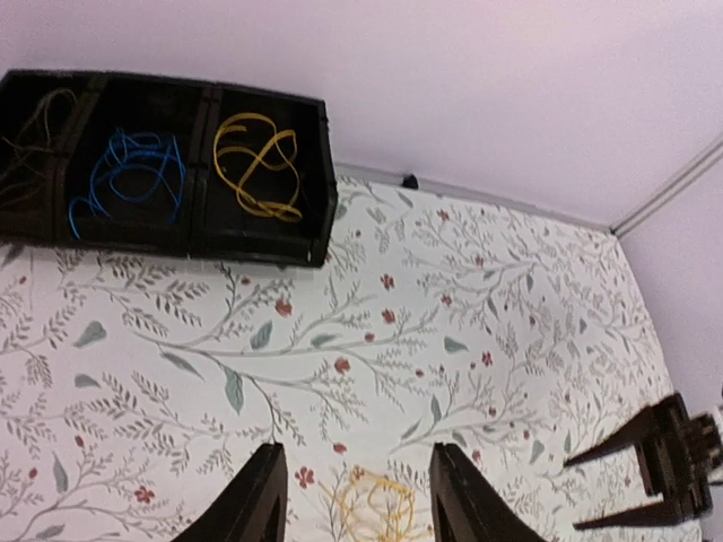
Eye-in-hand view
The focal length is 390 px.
Q1. Camera distance of the point at (52, 182)? In metres, please. Number only.
A1. 0.235

Q2. What depth would a depth sensor at the camera report for the point at (242, 391)? In metres, please. Number only.
A2. 0.293

Q3. Which is at less depth: the point at (129, 311) or the point at (77, 505)?
A3. point at (77, 505)

Q4. From the camera, how far is the point at (639, 38)? In metres, please. Number only.
A4. 0.330

Q5. distance from the point at (110, 255) to the point at (77, 505)? In metres, please. Number only.
A5. 0.215

Q6. What depth does the camera see the point at (462, 344) at? In metres, please. Number only.
A6. 0.402

Q7. distance from the point at (462, 344) to the point at (639, 38)? In metres, please. Number only.
A7. 0.441

